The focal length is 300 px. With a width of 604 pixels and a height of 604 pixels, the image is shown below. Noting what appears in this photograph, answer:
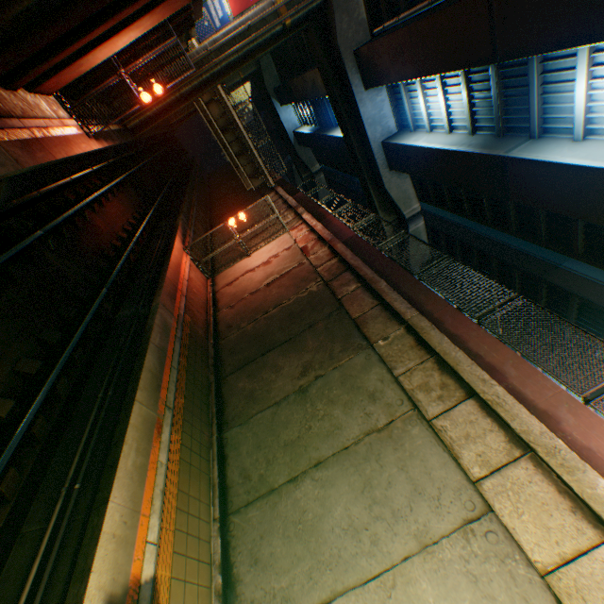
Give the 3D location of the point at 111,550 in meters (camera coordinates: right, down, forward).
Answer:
(-2.65, 3.46, 4.20)

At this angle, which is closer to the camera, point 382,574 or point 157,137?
point 382,574

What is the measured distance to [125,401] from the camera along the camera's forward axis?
6352mm

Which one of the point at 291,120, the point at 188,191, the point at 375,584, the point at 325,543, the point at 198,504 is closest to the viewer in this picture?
the point at 375,584

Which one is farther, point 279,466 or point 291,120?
point 291,120

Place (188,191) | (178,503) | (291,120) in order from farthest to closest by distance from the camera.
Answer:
(291,120), (188,191), (178,503)

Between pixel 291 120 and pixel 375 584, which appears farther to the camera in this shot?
pixel 291 120

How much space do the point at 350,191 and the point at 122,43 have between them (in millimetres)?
33104

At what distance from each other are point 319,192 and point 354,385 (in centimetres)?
4509

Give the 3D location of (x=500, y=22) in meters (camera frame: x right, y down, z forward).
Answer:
(6.35, -8.95, 9.66)

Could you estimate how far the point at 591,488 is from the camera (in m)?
4.09

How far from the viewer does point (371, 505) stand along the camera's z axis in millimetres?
5324

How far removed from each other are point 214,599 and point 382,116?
24.1 m

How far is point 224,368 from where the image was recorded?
1009 centimetres

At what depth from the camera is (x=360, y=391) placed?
7.07 m

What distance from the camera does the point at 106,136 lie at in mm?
13656

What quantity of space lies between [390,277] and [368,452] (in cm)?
552

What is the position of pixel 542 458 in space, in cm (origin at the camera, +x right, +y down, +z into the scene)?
(363, 236, 457)

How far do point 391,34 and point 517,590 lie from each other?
19.6 m

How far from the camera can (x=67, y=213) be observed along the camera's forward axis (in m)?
9.21

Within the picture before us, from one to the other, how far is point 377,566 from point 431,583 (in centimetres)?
80

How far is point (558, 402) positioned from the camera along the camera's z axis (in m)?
5.27

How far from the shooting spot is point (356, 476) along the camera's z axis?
18.9ft
